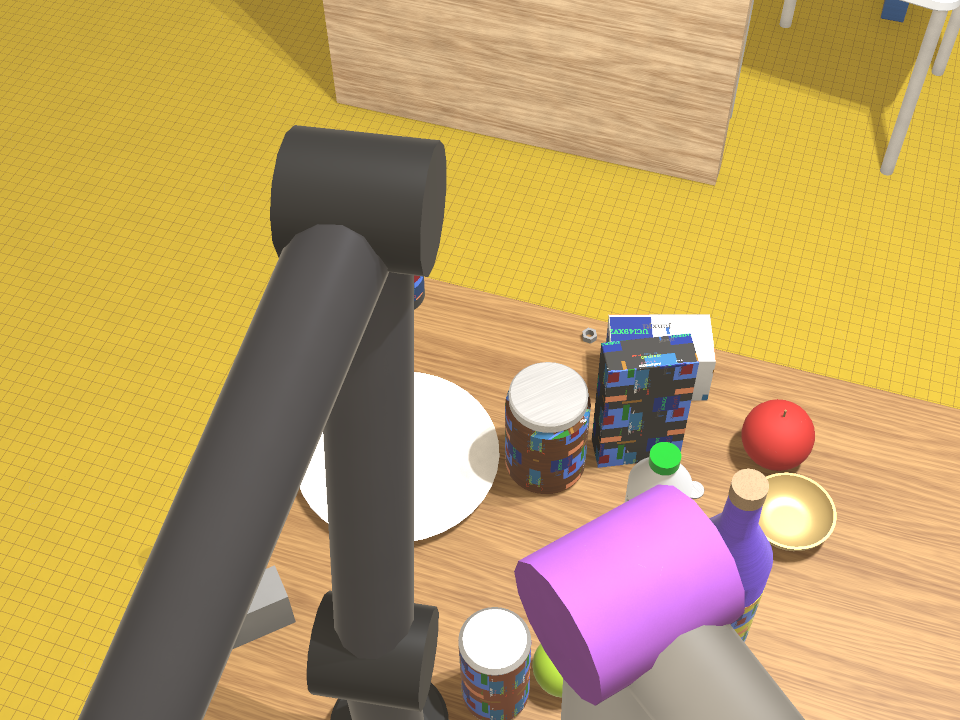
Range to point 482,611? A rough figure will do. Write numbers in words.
one hundred thirteen centimetres
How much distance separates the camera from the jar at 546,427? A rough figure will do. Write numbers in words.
one hundred twenty-four centimetres
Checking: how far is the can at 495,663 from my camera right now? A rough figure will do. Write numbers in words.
one hundred ten centimetres
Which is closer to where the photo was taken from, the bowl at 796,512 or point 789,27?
the bowl at 796,512
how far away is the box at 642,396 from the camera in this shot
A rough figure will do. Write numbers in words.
one hundred twenty-six centimetres
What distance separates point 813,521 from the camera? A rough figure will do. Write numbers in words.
one hundred thirty-one centimetres
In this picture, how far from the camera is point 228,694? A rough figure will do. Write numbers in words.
one hundred twenty-one centimetres
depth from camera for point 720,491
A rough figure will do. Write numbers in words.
one hundred thirty-four centimetres
